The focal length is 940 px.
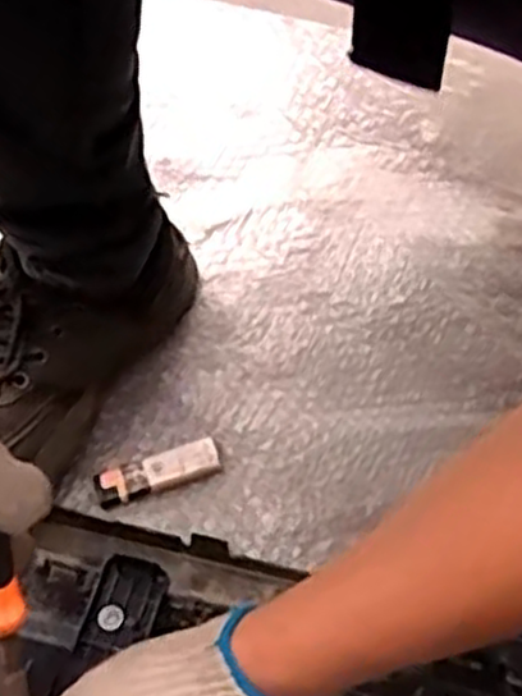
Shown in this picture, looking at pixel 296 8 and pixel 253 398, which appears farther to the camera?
pixel 296 8

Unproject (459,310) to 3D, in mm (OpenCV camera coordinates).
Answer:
(133, -26, 639)

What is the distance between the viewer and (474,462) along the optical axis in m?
0.360

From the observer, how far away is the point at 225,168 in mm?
732

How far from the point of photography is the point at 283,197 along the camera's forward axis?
72.4 cm

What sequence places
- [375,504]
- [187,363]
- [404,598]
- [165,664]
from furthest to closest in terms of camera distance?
[187,363]
[375,504]
[165,664]
[404,598]

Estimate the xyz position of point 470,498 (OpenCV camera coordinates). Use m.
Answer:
(0.075, 0.054, 0.347)

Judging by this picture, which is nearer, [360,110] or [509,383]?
[509,383]

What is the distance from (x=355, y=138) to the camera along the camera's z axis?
742 mm

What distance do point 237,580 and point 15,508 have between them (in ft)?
0.635

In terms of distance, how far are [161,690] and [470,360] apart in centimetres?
31.6

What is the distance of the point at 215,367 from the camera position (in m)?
0.631

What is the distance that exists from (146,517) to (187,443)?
5.3cm

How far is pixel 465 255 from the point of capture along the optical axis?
666 mm

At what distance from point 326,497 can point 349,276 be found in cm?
17.1

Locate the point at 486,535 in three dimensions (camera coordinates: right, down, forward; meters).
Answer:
(0.078, 0.065, 0.334)

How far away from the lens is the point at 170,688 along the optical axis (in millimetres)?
403

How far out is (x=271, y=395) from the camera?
24.29 inches

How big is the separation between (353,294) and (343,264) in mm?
26

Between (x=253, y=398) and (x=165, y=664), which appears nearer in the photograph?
(x=165, y=664)

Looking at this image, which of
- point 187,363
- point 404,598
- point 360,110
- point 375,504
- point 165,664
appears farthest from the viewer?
point 360,110

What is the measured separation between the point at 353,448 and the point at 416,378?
0.235 ft

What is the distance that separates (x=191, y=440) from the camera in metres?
0.593
